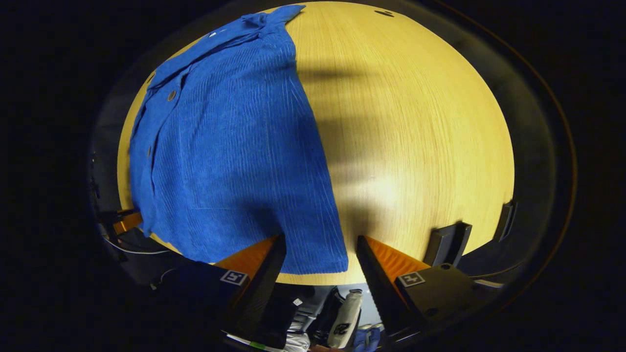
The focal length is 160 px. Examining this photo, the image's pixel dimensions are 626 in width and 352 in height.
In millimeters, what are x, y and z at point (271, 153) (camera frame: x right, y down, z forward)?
(-40, -28, 140)

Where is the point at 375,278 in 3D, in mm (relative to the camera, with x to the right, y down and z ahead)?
(42, 76, 81)

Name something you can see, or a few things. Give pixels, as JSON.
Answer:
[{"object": "dark bracket", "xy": [447, 244]}]

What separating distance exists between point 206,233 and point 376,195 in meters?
0.207

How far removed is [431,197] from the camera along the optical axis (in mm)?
128

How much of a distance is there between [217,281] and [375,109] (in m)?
0.196

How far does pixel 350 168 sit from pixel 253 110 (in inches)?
4.58

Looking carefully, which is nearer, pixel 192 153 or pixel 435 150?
pixel 435 150

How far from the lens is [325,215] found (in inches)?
5.46

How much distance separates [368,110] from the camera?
0.431 ft

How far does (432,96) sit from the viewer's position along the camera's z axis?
0.119 meters

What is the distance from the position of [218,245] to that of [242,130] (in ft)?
0.526

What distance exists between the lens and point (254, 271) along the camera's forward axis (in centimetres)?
8.1

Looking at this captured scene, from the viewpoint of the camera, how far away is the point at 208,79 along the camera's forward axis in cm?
13.6

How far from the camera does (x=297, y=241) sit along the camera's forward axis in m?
0.142

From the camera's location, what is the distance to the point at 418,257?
0.131m

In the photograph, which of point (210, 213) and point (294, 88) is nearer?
point (294, 88)

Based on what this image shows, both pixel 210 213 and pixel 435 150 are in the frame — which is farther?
pixel 210 213
